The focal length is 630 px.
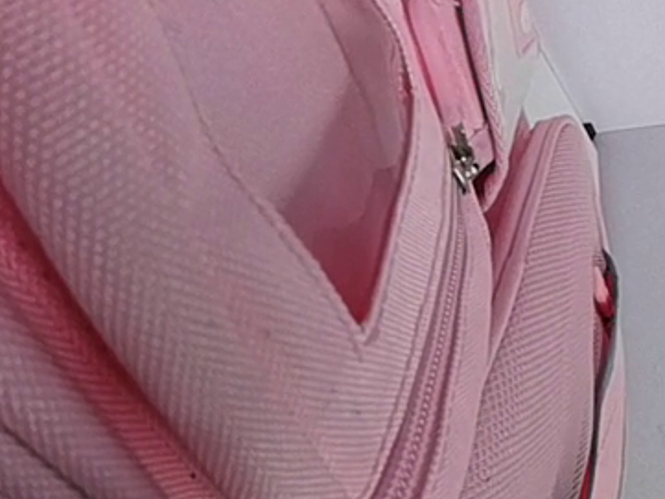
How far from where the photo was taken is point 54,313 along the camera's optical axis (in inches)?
2.97

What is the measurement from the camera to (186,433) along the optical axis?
0.088 meters

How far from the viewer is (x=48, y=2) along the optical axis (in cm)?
6.9

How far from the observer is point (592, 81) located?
75.9 cm

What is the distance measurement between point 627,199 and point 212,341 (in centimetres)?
85.0

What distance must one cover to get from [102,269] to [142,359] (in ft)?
0.047

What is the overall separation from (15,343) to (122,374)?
1.8cm

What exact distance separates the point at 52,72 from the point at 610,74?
0.800 m

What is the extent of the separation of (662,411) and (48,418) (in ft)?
2.592

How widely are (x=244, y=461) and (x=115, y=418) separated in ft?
0.076

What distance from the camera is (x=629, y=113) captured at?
31.91 inches

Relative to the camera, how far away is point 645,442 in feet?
2.271

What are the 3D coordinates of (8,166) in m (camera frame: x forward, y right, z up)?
(0.069, -0.039, 0.011)

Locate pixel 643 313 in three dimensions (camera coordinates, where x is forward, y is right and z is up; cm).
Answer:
(75.3, 40.9, -7.6)

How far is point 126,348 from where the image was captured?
8.1 cm

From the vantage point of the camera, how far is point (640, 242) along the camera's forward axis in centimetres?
78.6

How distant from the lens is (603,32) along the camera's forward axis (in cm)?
66.4

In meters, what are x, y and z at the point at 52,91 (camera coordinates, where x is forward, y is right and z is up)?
(0.070, -0.034, 0.020)
